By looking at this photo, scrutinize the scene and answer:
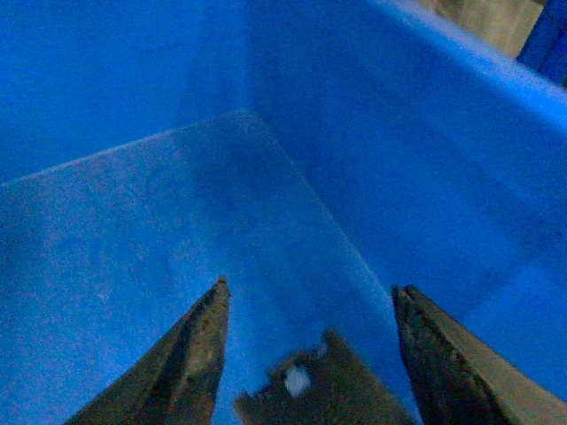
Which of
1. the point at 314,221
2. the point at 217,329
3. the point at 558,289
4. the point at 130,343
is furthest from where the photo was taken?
the point at 314,221

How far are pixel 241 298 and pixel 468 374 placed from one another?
0.205 meters

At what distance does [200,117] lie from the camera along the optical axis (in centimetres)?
35.7

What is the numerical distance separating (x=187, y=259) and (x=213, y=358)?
7.81 inches

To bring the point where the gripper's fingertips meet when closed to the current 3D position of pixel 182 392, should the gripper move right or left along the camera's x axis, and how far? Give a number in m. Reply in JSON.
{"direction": "left", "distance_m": 0.028}

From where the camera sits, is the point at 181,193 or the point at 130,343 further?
the point at 181,193

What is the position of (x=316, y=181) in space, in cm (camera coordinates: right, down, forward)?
(2.9, -3.0, 30.7)

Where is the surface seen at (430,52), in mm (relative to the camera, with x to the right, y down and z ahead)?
(63, -71, 151)

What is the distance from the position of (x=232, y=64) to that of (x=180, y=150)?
96 mm

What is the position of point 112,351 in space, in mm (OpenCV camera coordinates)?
(-114, 91, 235)

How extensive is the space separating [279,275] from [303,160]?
4.22 inches

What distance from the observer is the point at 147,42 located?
11.06 inches

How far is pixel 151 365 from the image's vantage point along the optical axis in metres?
0.071

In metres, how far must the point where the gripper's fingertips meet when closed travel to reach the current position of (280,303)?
0.164

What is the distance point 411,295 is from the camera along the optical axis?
92 millimetres

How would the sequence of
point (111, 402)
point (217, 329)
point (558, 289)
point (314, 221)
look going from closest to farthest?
point (111, 402) → point (217, 329) → point (558, 289) → point (314, 221)

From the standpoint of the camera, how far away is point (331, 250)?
0.284 metres

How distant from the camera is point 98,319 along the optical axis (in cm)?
24.8

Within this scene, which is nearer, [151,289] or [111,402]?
[111,402]

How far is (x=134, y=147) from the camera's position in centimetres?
34.1

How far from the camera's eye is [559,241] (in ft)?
0.417

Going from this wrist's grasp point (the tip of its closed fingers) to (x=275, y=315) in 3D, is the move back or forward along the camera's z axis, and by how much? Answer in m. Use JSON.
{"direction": "forward", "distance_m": 0.152}

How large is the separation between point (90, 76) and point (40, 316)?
0.619ft

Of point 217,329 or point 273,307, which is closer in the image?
point 217,329

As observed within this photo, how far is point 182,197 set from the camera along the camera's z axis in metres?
0.311

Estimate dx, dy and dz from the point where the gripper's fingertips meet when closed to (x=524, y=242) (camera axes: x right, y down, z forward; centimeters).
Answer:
(8.9, -1.2, 4.1)

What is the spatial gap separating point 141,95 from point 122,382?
30.0cm
